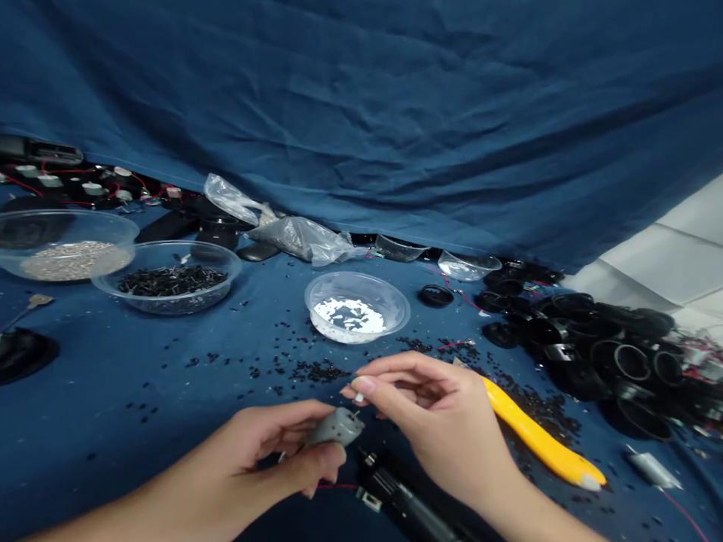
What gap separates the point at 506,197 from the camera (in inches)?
18.91

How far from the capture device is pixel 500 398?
278mm

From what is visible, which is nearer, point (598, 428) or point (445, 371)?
point (445, 371)

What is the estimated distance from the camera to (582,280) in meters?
0.642

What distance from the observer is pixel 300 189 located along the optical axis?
1.593 feet

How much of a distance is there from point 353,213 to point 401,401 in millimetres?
457

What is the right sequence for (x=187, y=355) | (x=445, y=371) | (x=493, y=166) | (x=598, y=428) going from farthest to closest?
1. (x=493, y=166)
2. (x=598, y=428)
3. (x=187, y=355)
4. (x=445, y=371)

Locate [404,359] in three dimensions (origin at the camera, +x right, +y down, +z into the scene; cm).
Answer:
(3.0, 8.3, 17.1)

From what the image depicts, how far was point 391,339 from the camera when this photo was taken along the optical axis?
336 mm

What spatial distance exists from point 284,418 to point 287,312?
0.193 m

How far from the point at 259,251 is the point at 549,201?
22.36 inches

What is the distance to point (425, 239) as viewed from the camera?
0.533m

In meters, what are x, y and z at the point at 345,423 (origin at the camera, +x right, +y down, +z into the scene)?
(-0.010, 0.129, 0.152)

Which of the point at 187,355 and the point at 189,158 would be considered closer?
the point at 187,355

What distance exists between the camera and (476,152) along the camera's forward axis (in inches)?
16.41

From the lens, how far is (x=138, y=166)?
446 millimetres

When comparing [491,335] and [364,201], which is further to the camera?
[364,201]

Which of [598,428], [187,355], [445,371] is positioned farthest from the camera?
[598,428]

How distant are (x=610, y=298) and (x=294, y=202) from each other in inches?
29.76

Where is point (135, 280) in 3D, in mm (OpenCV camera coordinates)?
(-265, 15, 274)

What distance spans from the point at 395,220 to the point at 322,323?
13.36 inches

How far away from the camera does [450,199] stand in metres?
0.493

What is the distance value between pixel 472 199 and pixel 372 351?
0.427 meters
